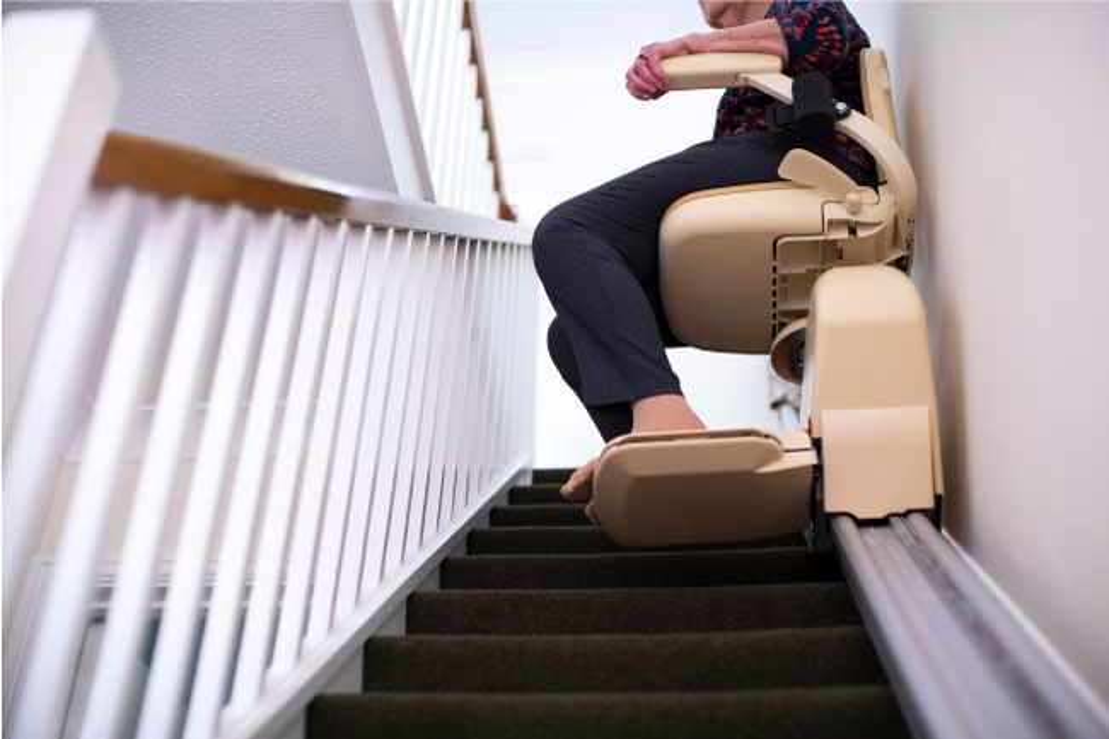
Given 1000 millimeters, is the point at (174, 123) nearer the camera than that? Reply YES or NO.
NO

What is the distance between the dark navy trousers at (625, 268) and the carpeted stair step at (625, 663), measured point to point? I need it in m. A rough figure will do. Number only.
0.72

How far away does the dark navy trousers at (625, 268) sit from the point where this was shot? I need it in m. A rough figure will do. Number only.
2.22

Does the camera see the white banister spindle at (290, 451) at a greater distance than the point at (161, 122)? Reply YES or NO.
NO

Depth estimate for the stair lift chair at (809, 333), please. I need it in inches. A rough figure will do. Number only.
84

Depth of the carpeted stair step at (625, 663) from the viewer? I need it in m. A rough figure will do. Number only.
1.91

